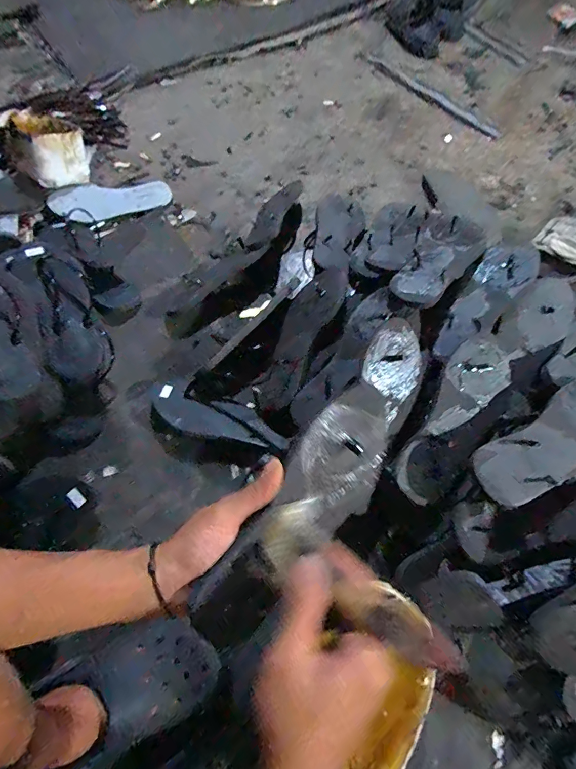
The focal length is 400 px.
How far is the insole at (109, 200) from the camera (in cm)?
83.7
